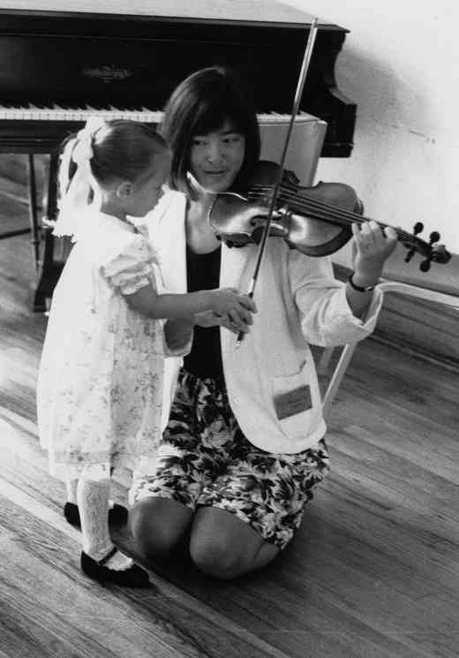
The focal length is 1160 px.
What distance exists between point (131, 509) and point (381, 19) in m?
1.98

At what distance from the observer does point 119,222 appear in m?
2.12

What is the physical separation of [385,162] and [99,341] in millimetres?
1891

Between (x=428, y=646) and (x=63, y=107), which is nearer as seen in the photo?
(x=428, y=646)

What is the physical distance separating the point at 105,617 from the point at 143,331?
53 cm

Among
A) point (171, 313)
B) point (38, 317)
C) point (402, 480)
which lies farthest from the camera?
point (38, 317)

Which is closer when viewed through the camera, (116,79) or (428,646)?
(428,646)

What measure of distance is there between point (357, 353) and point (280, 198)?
151cm

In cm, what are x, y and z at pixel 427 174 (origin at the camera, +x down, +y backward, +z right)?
(-49, -365, 62)

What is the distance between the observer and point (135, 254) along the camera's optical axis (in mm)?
2070

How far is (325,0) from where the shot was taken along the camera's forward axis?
3.85m

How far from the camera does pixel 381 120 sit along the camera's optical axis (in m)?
3.75

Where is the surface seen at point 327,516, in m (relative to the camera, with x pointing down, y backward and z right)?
(0.43, -2.65, 0.22)

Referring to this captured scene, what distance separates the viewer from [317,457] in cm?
246

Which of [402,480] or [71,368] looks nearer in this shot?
[71,368]

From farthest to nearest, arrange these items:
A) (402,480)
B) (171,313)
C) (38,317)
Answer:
(38,317) → (402,480) → (171,313)

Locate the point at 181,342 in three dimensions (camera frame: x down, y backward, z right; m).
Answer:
(0.03, -2.26, -0.09)

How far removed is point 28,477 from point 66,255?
114cm

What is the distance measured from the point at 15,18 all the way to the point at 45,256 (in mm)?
766

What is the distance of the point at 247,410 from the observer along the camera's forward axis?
237 cm

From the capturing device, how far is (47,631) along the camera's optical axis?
208 centimetres

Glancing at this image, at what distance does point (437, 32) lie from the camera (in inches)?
139

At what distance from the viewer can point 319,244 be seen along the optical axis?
86.7 inches
